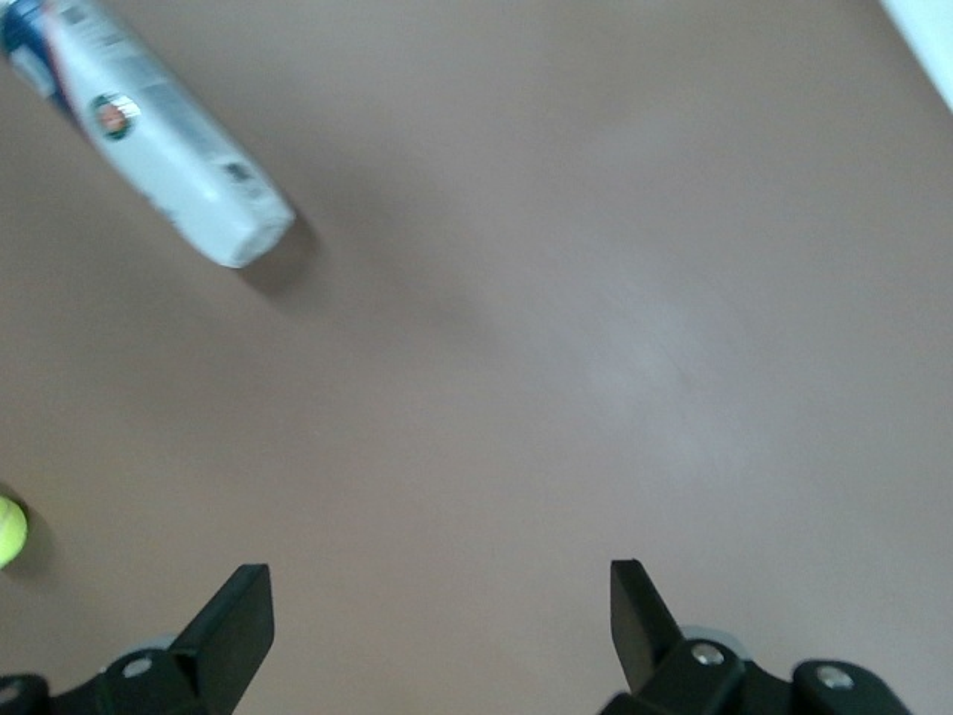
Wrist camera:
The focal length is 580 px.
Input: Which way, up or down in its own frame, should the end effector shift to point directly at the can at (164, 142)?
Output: Up.
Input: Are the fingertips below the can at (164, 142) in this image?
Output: Yes.
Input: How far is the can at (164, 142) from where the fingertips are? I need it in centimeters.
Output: 34.6cm.
